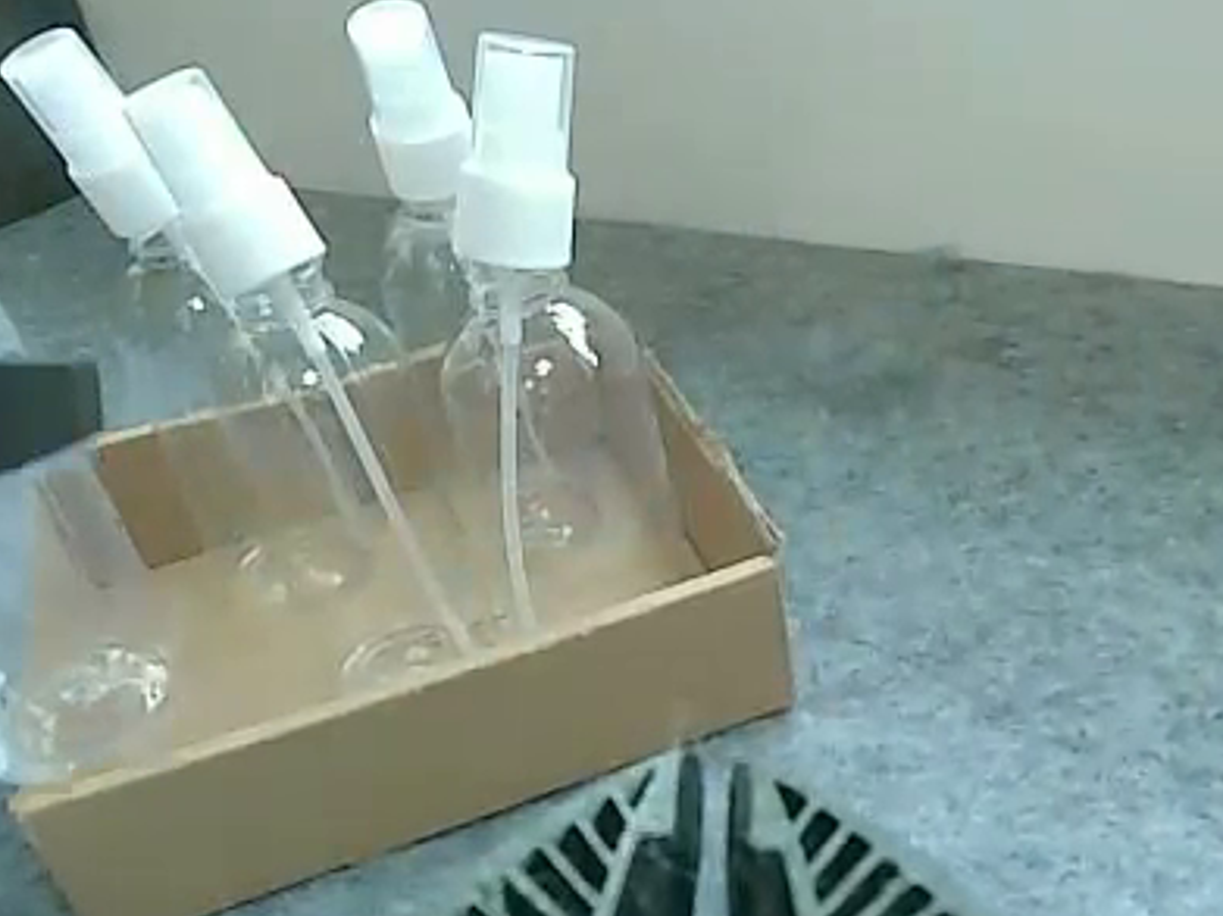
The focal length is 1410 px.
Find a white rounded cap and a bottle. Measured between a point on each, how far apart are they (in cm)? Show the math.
White rounded cap: at (248, 229), depth ≈ 27.0 cm
Bottle: at (555, 423), depth ≈ 28.5 cm
Offset across the image ≈ 6.6 cm
Depth offset = 28.5 − 27.0 = 1.5 cm
Distance = √(offset across the image² + depth offset²) = √(6.6² + 1.5²) = 6.8 cm
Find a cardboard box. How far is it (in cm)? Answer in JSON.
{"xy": [164, 839], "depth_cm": 26.8}
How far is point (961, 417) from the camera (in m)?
0.408
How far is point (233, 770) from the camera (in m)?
0.266
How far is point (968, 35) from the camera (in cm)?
45.1
